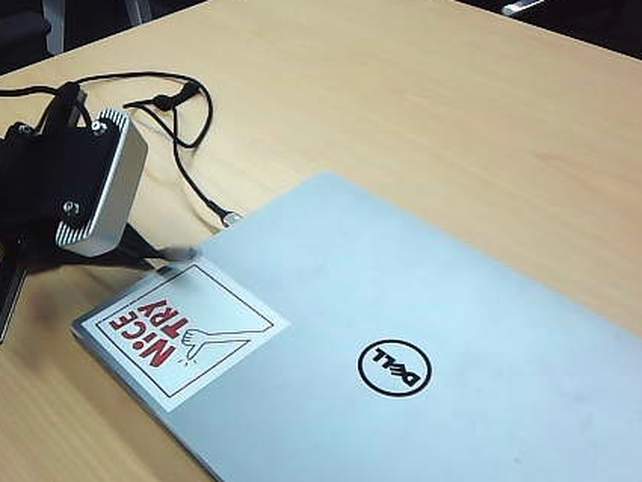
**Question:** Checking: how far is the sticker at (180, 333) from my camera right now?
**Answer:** Depth: 40 cm.

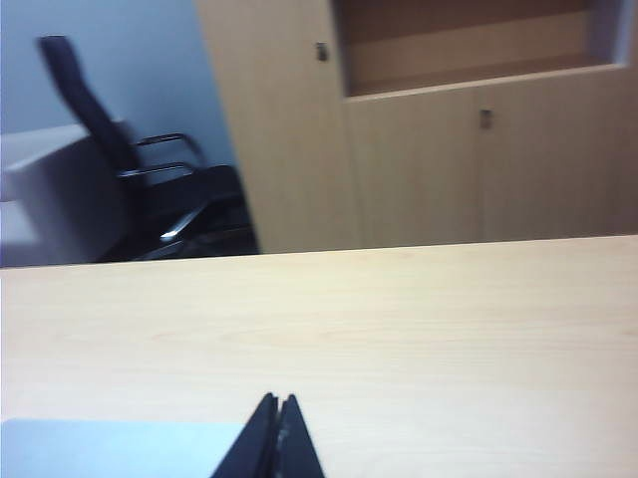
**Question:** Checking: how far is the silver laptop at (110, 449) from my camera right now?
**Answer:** Depth: 44 cm.

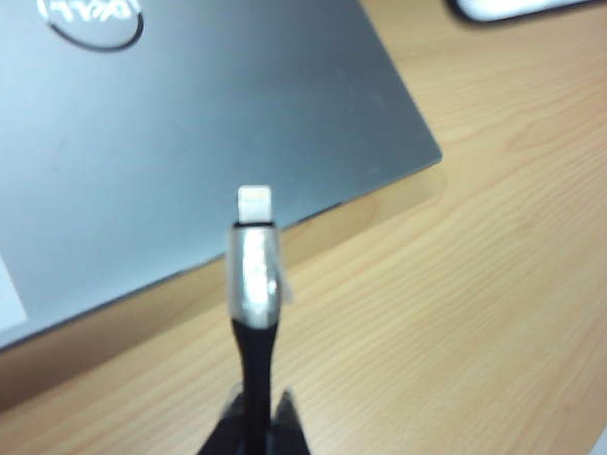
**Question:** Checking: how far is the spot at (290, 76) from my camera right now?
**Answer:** Depth: 24 cm.

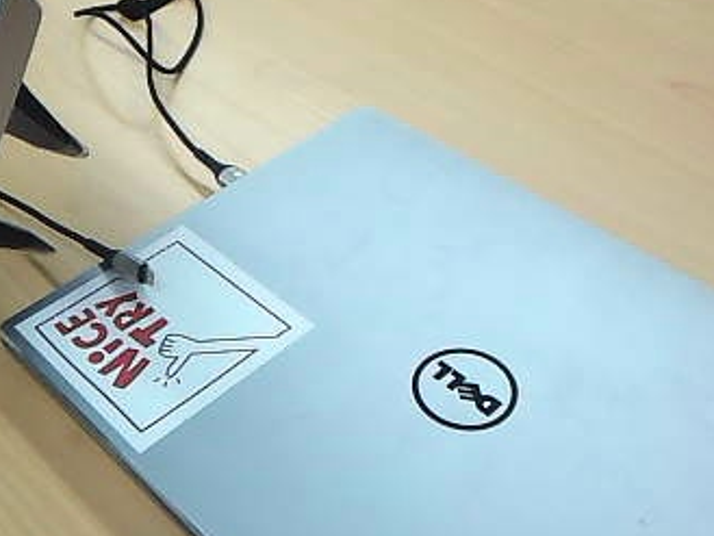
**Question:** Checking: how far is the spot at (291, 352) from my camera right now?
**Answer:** Depth: 40 cm.

